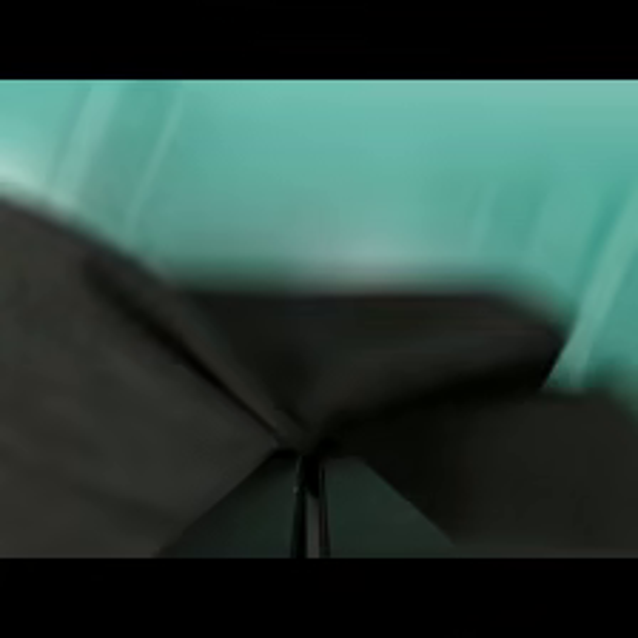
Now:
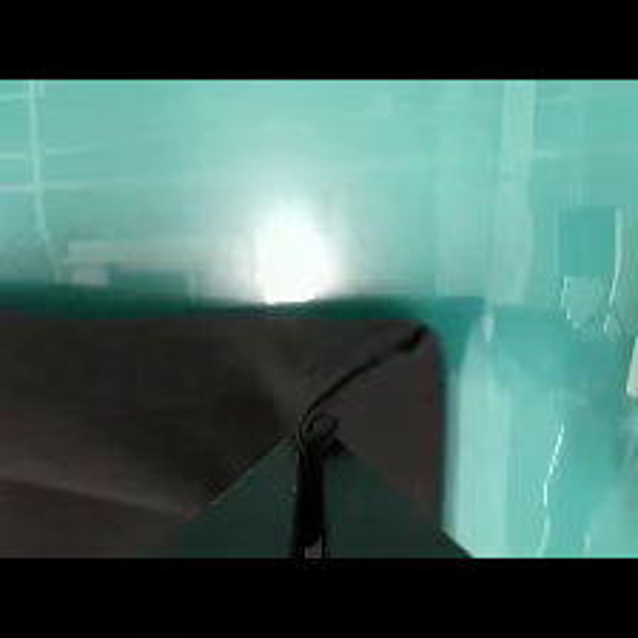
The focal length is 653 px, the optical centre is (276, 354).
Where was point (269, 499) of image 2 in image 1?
on the gripper
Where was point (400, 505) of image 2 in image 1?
on the gripper
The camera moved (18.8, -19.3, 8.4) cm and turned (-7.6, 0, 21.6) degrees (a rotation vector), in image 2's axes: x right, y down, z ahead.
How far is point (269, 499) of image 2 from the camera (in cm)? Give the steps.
Same point in image 1: it moves with the camera, so can't triangulate
Depth by eye ≈ 12.7 cm
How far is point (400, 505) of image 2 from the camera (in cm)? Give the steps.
Same point in image 1: it moves with the camera, so can't triangulate
Depth by eye ≈ 12.5 cm
